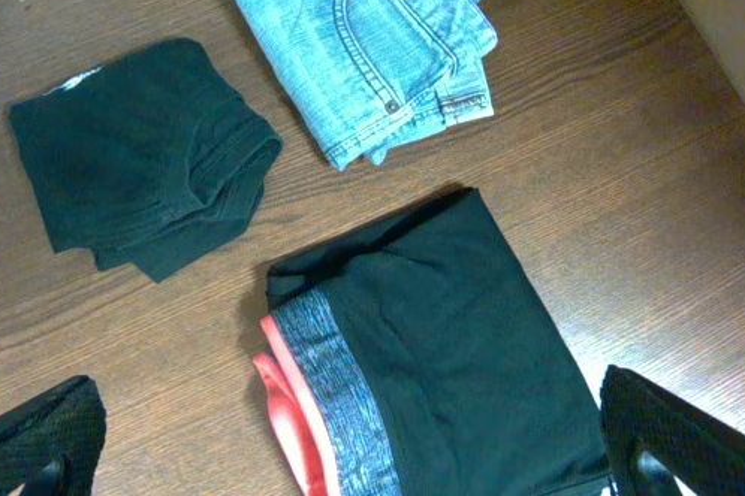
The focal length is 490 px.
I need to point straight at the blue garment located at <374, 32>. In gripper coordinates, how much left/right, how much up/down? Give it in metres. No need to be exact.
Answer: 0.03m to the right, 0.05m up
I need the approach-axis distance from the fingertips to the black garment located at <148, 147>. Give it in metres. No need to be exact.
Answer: 0.26m
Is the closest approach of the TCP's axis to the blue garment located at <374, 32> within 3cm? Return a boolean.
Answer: False
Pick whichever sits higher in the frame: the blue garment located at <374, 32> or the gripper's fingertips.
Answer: The blue garment located at <374, 32>
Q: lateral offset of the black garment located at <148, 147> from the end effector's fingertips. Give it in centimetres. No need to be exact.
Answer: 13cm to the left
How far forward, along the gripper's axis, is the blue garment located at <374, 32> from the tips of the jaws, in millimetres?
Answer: 306mm
